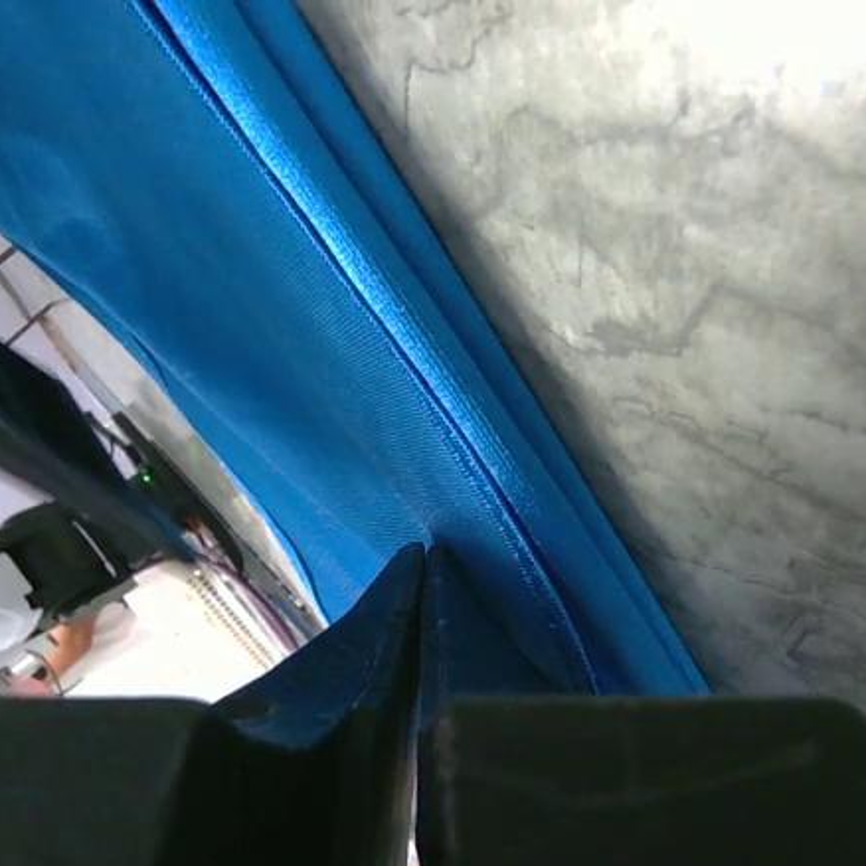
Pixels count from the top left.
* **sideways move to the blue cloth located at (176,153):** left by 0.040 metres
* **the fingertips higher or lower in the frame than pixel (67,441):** lower
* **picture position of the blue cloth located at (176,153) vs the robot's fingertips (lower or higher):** higher
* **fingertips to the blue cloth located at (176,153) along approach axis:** 0.039 metres
